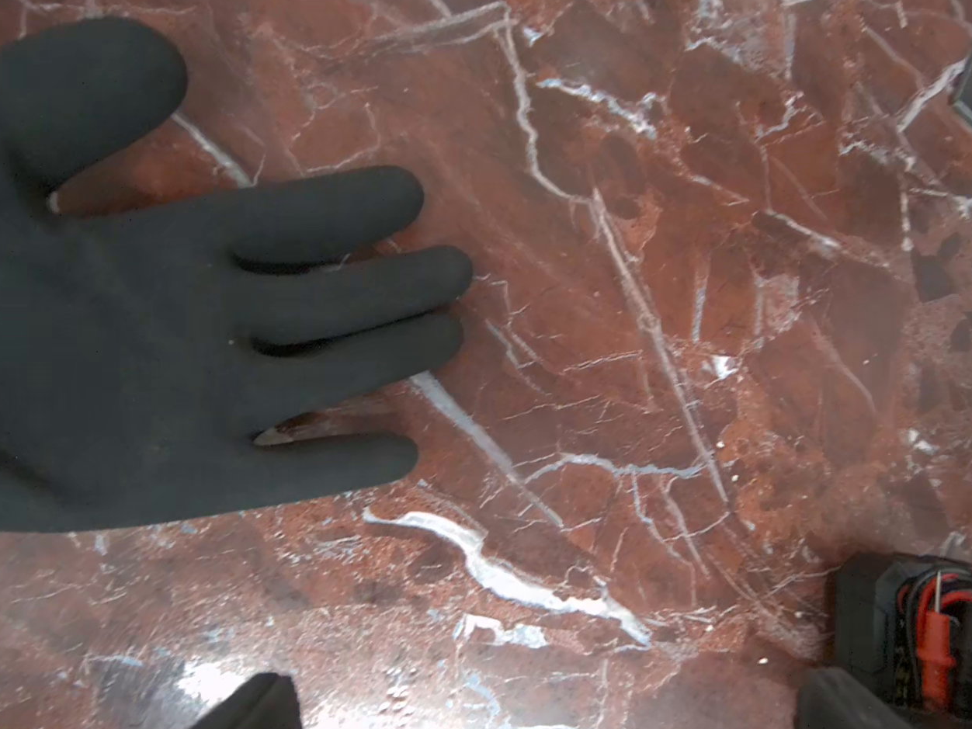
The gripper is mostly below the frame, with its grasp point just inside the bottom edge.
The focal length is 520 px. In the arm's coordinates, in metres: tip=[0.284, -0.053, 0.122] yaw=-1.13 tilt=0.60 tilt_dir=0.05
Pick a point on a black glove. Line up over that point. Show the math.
Black glove: pixel (45, 303)
Spot straight below the gripper: (472, 563)
Gap right in the image ≈ -0.124 m
Gap up in the image ≈ 0.080 m
Image right, in the arm's axes = (cos(yaw), sin(yaw)) = (cos(-1.13), sin(-1.13)) = (0.427, -0.904)
Image up, in the arm's axes = (-sin(yaw), cos(yaw)) = (0.904, 0.427)
Move = gap right × image right + gap up × image up = -0.124 × (0.427, -0.904) + 0.080 × (0.904, 0.427) = (0.019, 0.146) m
Target = tip + move = (0.284, -0.053) + (0.019, 0.146) = (0.303, 0.093) m
Distance to move = √(0.019² + 0.146²) = 0.147 m
Lined up already (within 0.02 m)? 0.147 ≥ 0.02, so no
